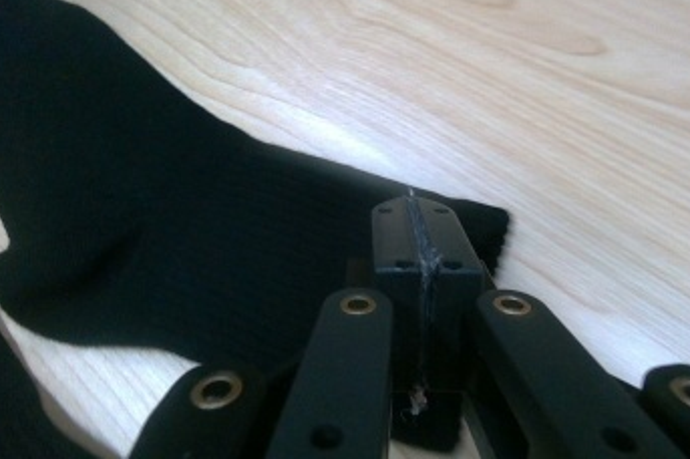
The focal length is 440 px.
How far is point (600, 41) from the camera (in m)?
0.174
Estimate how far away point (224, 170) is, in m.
0.150
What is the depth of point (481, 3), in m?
0.185
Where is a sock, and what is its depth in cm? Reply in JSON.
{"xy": [190, 230], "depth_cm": 13.4}
